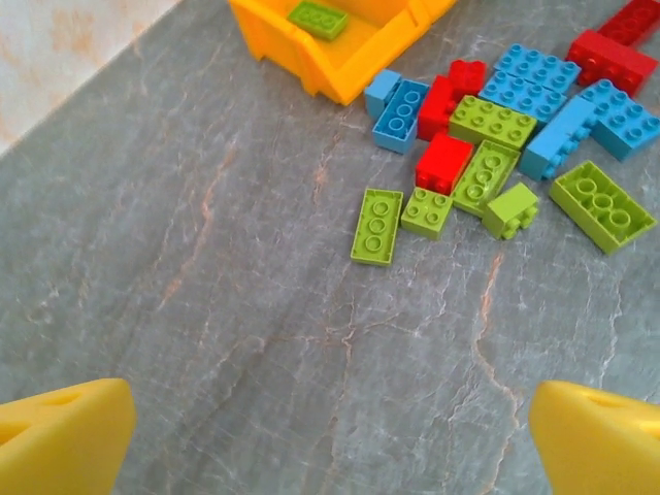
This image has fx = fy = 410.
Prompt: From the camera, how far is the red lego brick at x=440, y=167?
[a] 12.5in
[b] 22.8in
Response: a

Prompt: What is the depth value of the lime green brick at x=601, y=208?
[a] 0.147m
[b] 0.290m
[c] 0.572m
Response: b

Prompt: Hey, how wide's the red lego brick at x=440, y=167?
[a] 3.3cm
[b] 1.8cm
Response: a

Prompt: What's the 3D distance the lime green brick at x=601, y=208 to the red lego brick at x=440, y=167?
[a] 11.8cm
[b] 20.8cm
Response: a

